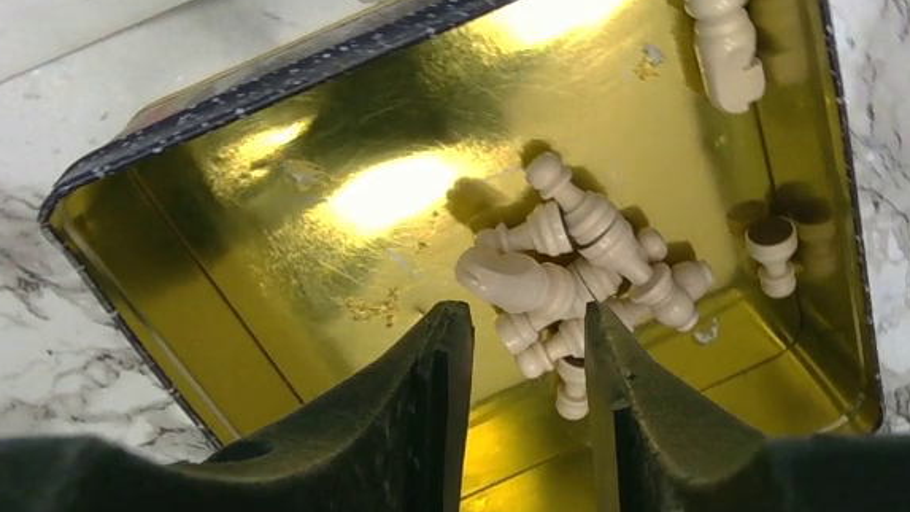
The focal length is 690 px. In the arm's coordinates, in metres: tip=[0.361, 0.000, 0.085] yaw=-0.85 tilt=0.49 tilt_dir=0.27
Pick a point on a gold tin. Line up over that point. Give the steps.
Gold tin: pixel (262, 223)
Spot straight below the gripper: (483, 200)
Offset right in the image ≈ -0.063 m
Offset up in the image ≈ -0.001 m
Image right, in the arm's axes = (cos(yaw), sin(yaw)) = (cos(-0.85), sin(-0.85)) = (0.660, -0.751)
Image up, in the arm's axes = (-sin(yaw), cos(yaw)) = (0.751, 0.660)
Move = offset right · image right + offset up · image up = -0.063 · (0.660, -0.751) + (-0.001) · (0.751, 0.660) = (-0.042, 0.047) m
Target = tip + move = (0.361, 0.000) + (-0.042, 0.047) = (0.319, 0.047) m
Length of the move = √((-0.042)² + 0.047²) = 0.063 m
Lined up before the move (within 0.02 m)? 0.063 ≥ 0.02, so no
